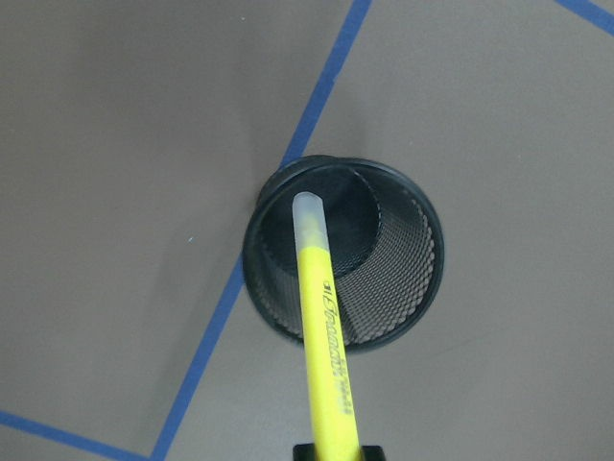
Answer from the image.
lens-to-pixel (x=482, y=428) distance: 33.2 centimeters.
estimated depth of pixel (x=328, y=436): 14.4 centimeters.
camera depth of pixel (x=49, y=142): 26.3 centimeters.
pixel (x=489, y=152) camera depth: 28.6 centimeters.
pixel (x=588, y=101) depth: 28.4 centimeters.
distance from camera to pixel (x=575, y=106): 28.4 centimeters.
